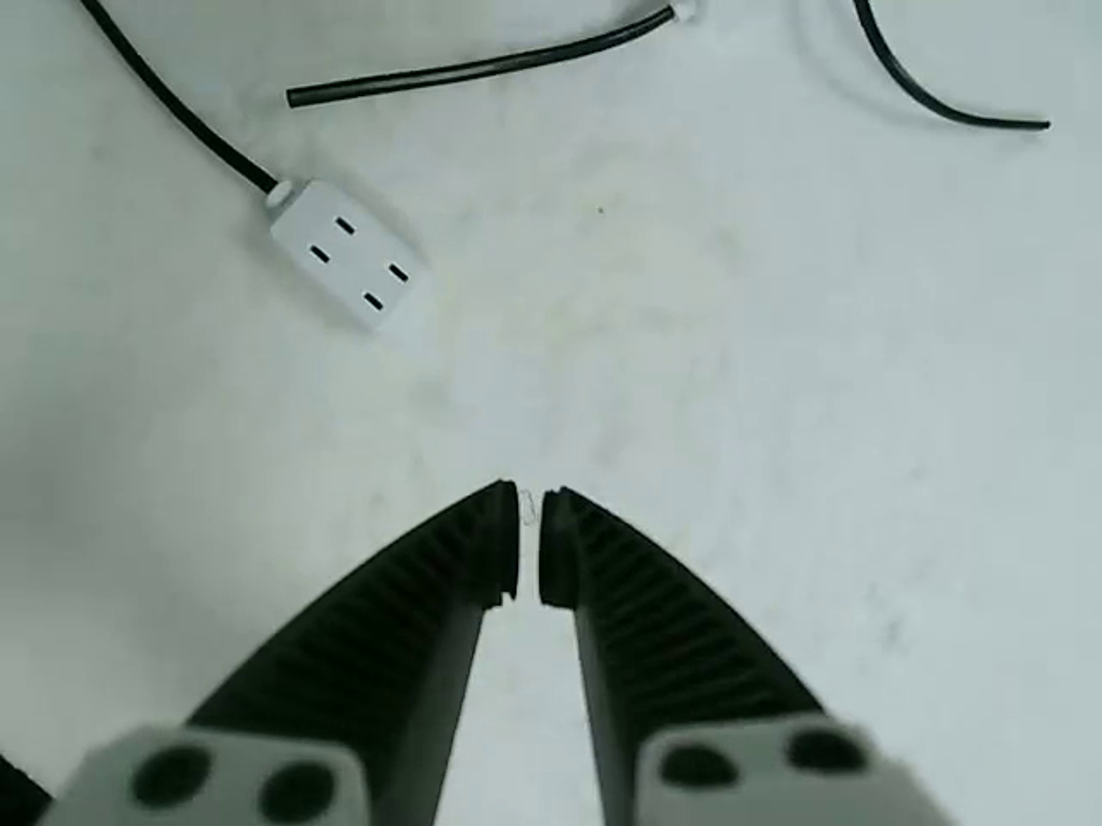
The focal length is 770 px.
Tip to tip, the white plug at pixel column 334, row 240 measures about 0.055 metres.
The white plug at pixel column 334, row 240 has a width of 0.028 metres.
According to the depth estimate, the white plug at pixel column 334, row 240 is 0.244 metres from the camera.
